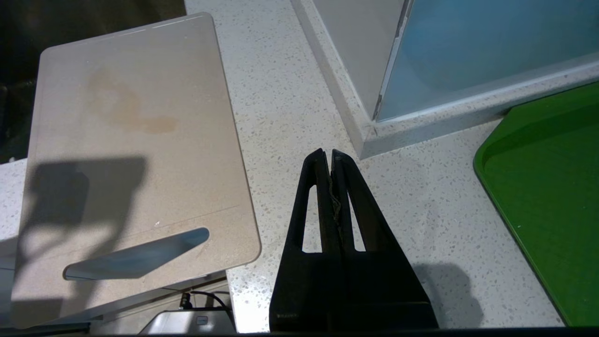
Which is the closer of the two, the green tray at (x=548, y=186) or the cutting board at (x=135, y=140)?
The green tray.
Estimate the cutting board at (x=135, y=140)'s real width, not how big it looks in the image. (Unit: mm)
273 mm.
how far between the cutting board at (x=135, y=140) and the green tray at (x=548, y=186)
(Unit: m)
0.507 m.
